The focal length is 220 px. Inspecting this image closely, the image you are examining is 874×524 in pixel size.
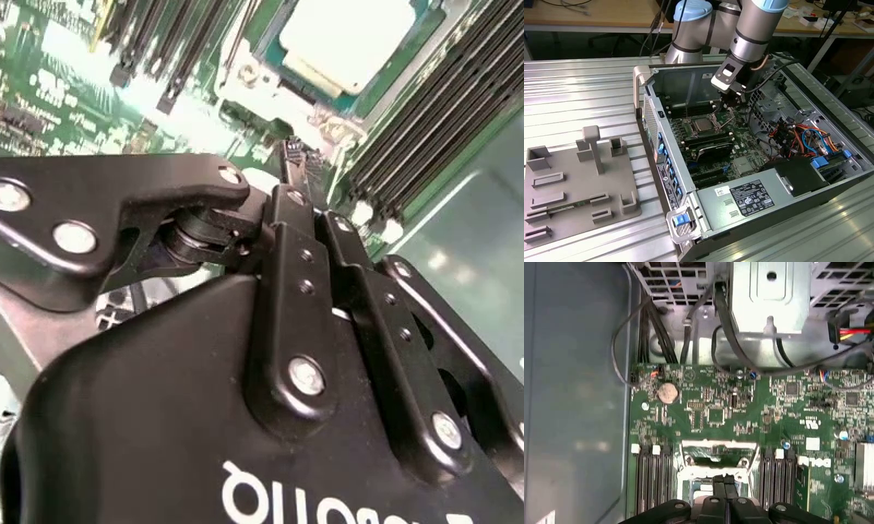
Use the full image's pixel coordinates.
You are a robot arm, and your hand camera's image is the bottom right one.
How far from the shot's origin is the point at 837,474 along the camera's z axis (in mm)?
210

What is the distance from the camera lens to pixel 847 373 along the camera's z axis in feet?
0.690

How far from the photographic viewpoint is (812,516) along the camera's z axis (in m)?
0.093

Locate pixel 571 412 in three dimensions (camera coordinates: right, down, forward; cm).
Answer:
(-7.9, 1.0, 13.5)

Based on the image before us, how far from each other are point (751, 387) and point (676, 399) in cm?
7.6

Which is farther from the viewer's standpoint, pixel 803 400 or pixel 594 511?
pixel 803 400

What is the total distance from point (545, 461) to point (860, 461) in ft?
0.831

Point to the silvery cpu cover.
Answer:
(713, 444)

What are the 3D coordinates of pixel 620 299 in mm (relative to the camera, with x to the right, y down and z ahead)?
(-71, -90, 199)

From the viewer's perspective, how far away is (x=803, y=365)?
0.206 metres

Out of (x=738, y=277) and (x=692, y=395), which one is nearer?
(x=738, y=277)

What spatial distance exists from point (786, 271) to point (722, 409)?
0.128 meters

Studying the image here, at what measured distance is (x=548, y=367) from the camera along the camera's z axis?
114mm

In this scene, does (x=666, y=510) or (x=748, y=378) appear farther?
(x=748, y=378)

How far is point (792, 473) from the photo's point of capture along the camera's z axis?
0.207 meters

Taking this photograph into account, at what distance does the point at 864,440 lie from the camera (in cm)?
20.8

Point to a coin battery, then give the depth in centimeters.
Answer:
[667, 393], 21.5 centimeters

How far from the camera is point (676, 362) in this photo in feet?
0.760

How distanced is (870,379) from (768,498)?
5.97 inches
